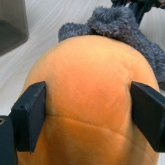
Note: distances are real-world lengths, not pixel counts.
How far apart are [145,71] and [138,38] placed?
7.0 centimetres

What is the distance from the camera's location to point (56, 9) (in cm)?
36.6

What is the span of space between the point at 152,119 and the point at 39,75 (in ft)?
0.242

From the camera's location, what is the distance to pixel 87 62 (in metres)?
0.097

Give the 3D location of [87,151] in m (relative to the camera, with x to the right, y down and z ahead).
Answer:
(0.002, 0.039, 0.085)

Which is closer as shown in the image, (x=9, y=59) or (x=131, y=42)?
(x=131, y=42)

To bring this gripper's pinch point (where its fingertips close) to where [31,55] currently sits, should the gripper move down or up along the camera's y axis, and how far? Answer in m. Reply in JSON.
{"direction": "up", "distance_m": 0.054}

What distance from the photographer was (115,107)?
0.294ft

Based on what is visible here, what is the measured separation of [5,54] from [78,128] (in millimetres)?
222

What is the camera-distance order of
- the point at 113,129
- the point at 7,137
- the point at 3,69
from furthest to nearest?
1. the point at 3,69
2. the point at 113,129
3. the point at 7,137

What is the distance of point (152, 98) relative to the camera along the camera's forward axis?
0.254 feet

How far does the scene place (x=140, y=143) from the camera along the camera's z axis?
89 millimetres

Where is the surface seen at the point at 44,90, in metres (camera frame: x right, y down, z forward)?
(-0.024, 0.005, 0.091)

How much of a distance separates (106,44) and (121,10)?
66 mm

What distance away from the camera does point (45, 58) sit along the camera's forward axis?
0.357 feet

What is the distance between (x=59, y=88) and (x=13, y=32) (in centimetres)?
20.9

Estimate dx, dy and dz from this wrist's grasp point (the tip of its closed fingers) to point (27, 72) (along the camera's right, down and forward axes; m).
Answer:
(-0.089, -0.023, 0.112)

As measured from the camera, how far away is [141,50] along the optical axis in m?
0.168

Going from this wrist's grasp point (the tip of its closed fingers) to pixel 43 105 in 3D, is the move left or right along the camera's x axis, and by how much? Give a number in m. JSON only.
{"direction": "left", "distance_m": 0.027}

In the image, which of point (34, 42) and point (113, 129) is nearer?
point (113, 129)

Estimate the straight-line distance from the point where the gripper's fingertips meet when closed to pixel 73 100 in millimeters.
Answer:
26

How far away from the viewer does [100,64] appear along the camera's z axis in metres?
0.097

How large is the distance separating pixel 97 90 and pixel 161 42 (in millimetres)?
257

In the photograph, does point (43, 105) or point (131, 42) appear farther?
point (131, 42)

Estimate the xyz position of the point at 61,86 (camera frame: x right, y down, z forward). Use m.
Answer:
(-0.013, 0.002, 0.093)

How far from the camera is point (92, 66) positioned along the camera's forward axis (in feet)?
0.315

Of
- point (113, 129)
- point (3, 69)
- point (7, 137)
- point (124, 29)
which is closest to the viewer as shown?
point (7, 137)
